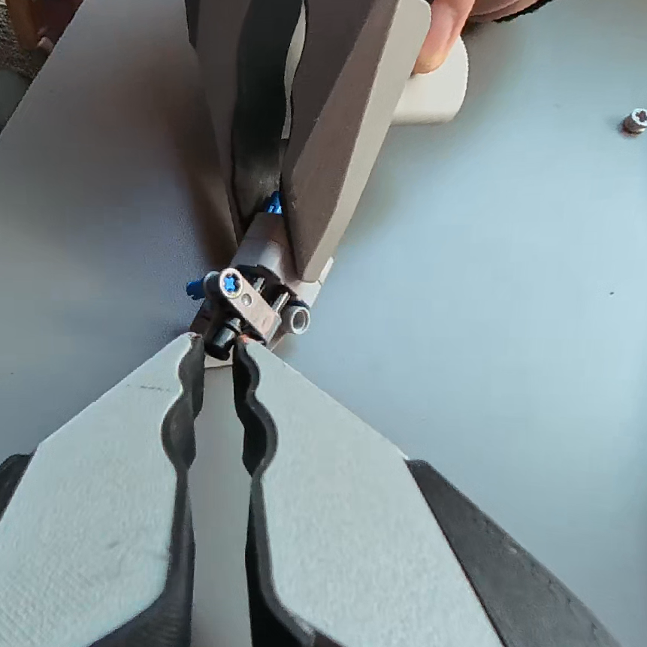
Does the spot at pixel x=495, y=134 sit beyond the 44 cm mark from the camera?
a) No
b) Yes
a
